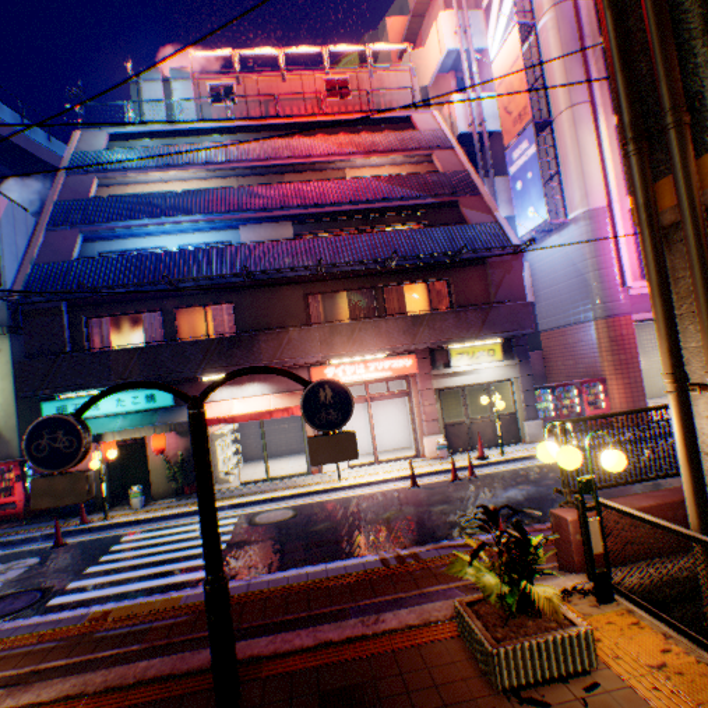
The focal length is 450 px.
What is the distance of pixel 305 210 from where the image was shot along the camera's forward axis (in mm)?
18215

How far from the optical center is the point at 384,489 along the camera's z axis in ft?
46.4

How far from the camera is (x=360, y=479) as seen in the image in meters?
15.0

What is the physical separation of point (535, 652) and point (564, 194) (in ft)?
64.6

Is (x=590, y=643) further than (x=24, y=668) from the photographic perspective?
No

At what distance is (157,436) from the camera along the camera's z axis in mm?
15793

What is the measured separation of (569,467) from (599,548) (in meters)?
1.24

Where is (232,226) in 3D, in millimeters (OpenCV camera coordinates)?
(-5148, -5355, 18843)

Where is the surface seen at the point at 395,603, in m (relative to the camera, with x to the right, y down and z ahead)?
(0.58, 3.51, 6.27)

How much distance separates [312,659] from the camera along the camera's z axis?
17.0 ft

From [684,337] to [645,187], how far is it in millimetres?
1744

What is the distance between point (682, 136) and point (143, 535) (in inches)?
561

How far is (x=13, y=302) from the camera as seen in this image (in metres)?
14.2

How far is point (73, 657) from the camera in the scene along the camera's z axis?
625cm

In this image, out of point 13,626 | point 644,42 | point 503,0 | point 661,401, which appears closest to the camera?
point 644,42

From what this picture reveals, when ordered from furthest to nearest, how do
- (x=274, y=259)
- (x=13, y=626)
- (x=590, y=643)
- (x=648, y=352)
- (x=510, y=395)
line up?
(x=648, y=352) > (x=510, y=395) > (x=274, y=259) > (x=13, y=626) > (x=590, y=643)

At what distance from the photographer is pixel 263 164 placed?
2016 centimetres

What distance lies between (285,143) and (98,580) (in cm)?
1902

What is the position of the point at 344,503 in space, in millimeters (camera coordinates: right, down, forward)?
(-299, 4405, 13137)

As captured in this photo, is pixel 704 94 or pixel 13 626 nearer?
pixel 704 94

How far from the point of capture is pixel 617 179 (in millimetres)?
18674

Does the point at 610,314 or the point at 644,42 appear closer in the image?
the point at 644,42

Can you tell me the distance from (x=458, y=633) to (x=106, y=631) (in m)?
5.37
